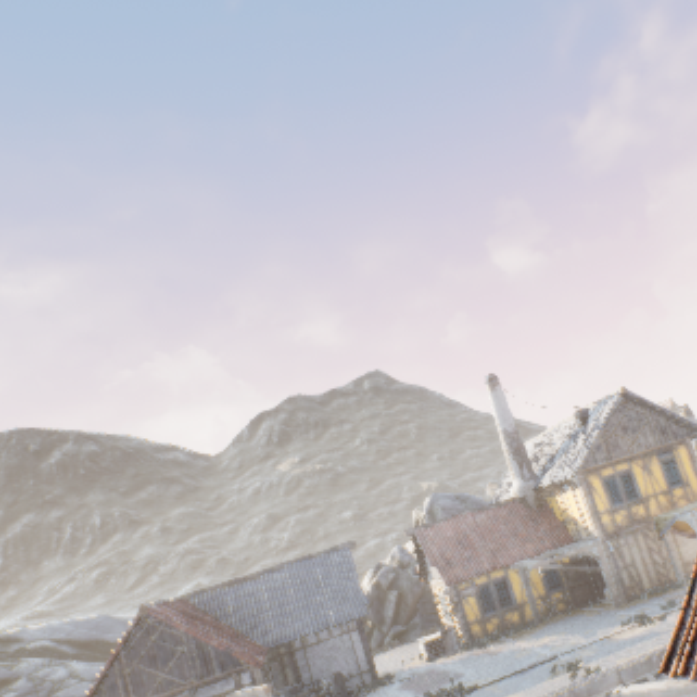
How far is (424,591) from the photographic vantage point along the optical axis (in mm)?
38397

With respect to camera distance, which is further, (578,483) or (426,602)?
(426,602)

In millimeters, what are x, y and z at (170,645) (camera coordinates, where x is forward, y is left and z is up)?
(23258, 5772, -10026)

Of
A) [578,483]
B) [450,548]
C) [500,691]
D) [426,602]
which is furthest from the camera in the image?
[426,602]

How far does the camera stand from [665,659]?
7.95 m

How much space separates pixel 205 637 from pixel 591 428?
18105 mm

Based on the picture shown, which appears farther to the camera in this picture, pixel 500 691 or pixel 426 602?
pixel 426 602

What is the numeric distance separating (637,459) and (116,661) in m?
22.0

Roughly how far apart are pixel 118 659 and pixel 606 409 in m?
21.4

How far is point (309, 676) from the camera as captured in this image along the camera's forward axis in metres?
28.3

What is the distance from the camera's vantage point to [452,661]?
27.7 m

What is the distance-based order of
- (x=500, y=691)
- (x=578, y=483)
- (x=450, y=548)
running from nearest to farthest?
1. (x=500, y=691)
2. (x=578, y=483)
3. (x=450, y=548)

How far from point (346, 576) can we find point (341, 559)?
3.26ft

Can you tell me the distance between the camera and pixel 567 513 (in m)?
30.8

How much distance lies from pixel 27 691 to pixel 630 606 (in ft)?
98.9

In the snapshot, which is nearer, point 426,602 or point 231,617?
point 231,617

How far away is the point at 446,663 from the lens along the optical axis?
27.7 meters

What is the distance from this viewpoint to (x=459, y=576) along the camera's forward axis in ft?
98.2

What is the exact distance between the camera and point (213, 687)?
23.2 meters

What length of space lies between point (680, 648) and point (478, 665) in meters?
19.4

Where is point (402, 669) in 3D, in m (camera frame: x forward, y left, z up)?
(29.52, -2.48, -14.44)

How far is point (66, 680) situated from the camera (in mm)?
37168

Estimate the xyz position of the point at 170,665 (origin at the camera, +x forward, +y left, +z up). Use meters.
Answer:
(23.06, 5.75, -10.61)
